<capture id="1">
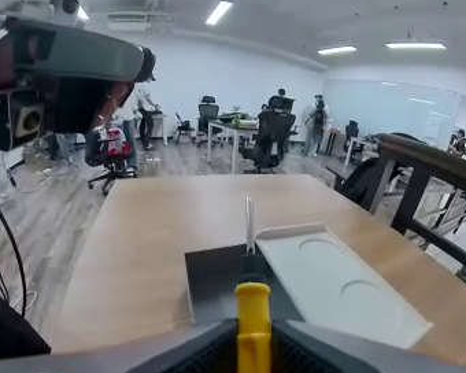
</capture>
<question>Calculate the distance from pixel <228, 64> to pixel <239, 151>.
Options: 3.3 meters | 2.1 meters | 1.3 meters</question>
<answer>3.3 meters</answer>
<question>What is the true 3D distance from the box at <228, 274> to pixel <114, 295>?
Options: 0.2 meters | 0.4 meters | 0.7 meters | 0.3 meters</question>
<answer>0.2 meters</answer>
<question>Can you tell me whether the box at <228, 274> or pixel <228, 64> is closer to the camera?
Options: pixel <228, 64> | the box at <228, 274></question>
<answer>the box at <228, 274></answer>
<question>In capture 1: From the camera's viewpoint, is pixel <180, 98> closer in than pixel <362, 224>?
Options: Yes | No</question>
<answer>No</answer>
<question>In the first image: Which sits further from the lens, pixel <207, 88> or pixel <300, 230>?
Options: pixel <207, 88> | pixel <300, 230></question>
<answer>pixel <207, 88></answer>
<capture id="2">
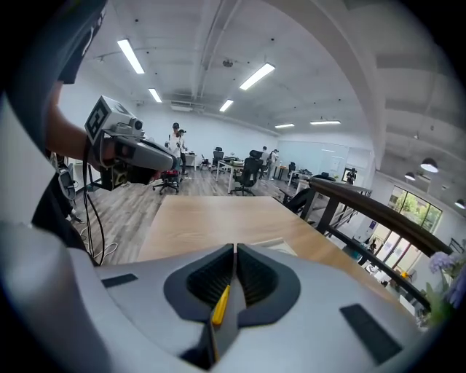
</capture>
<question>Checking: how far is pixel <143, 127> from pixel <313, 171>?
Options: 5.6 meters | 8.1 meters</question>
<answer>8.1 meters</answer>
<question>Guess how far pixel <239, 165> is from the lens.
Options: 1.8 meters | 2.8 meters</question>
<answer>2.8 meters</answer>
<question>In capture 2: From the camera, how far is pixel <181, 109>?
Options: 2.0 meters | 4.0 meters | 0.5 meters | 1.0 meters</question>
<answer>4.0 meters</answer>
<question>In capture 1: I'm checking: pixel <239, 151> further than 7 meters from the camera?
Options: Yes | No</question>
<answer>No</answer>
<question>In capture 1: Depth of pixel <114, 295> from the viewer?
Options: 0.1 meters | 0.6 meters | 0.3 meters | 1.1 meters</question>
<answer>0.3 meters</answer>
